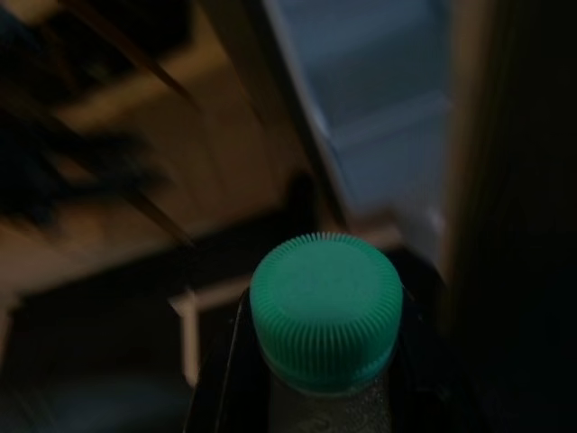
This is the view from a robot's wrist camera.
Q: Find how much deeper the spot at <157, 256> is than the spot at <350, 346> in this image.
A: 0.846m.
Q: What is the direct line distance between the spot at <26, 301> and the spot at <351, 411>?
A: 1.126m.
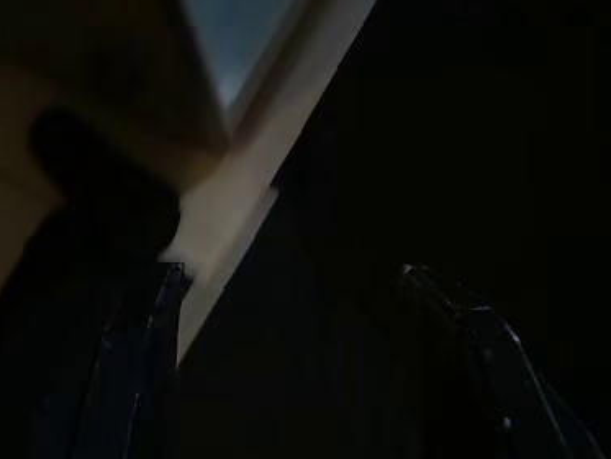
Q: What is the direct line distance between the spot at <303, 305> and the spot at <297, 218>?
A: 0.084m.
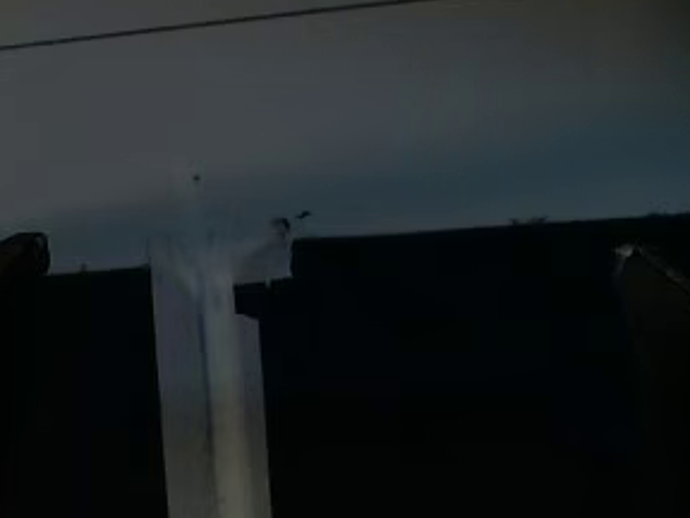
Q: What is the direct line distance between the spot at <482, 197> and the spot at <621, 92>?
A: 0.113m.
